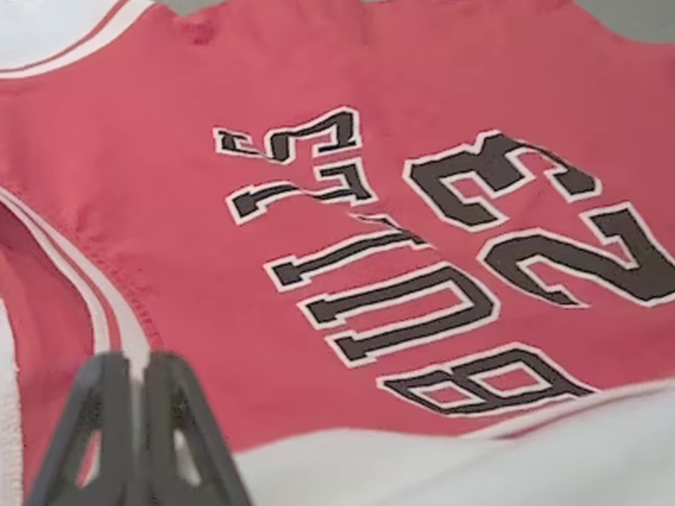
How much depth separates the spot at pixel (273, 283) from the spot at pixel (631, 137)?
14.2 cm behind.
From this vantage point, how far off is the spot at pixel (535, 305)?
29.8 cm.
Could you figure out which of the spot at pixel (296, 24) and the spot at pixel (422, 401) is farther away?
The spot at pixel (296, 24) is further.
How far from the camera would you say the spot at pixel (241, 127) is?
Around 33.2 cm.
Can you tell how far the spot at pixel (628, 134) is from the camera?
Maybe 41.3 cm.
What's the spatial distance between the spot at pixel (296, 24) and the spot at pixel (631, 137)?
Roughly 15.7 cm.
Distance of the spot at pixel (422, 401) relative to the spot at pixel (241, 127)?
That's roughly 13.8 cm.
